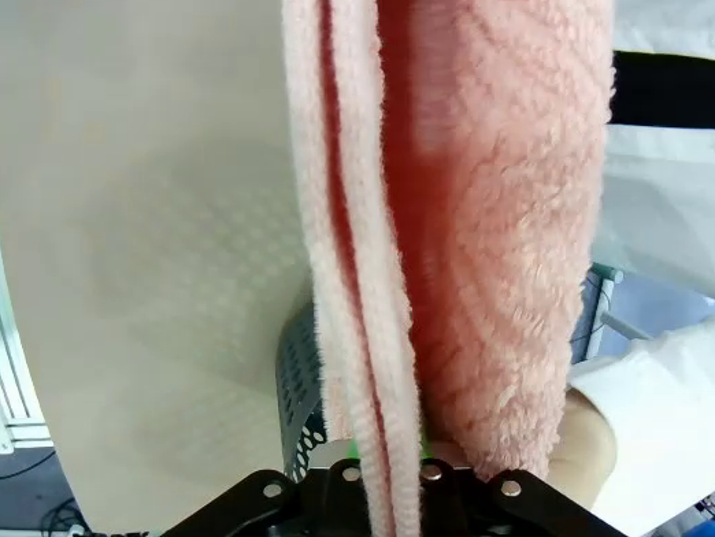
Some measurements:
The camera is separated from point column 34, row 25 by 15.0 inches.
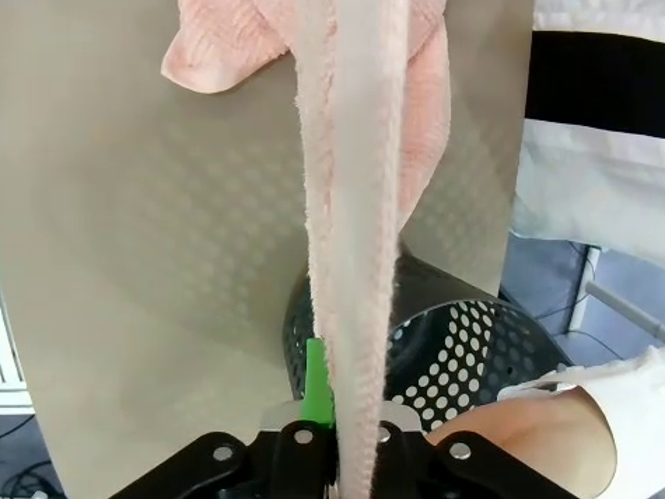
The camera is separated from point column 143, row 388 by 21.5 inches.
